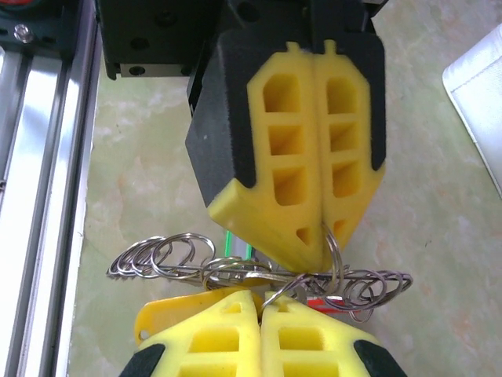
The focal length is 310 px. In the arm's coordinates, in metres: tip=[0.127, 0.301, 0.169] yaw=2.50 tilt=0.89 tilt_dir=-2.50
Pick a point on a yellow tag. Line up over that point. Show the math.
Yellow tag: at (169, 311)
Where the gripper would land: (191, 316)
Gap right in the picture ≈ -0.026 m
Gap up in the picture ≈ 0.001 m
Picture right, in the arm's axes = (cos(yaw), sin(yaw)) = (cos(2.50), sin(2.50)) = (-0.801, 0.598)
Picture up, in the arm's axes = (-sin(yaw), cos(yaw)) = (-0.598, -0.801)
Move = gap right * picture right + gap up * picture up = -0.026 * (-0.801, 0.598) + 0.001 * (-0.598, -0.801) = (0.020, -0.016) m
Goal = tip + move = (0.127, 0.301) + (0.020, -0.016) = (0.147, 0.285) m
Length of the move = sqrt(0.020^2 + (-0.016)^2) = 0.026 m
Lined up before moving (within 0.02 m)? 0.026 >= 0.02, so no
